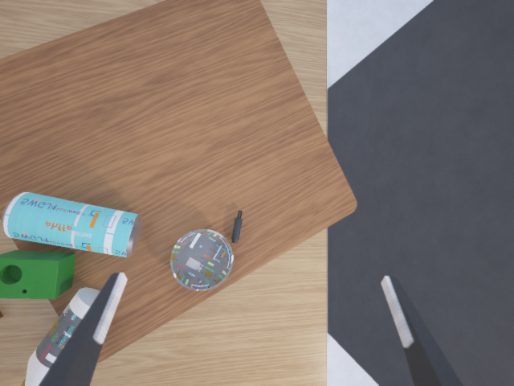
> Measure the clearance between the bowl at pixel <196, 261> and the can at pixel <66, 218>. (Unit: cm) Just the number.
4.4
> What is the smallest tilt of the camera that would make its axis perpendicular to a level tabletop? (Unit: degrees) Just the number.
12
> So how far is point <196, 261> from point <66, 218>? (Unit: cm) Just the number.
16.1
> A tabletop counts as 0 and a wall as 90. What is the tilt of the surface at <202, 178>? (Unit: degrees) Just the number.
0
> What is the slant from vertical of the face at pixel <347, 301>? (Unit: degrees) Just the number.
0
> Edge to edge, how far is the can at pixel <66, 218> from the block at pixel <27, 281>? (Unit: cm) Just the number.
1.2
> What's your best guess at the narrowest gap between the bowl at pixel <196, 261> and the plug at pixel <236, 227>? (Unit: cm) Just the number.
1.0
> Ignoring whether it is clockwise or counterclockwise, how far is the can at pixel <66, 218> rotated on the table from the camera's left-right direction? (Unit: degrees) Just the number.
13
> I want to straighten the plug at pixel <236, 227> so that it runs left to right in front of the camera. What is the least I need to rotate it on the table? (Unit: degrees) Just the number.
79
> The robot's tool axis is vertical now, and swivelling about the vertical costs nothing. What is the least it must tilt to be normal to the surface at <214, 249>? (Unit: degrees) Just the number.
0
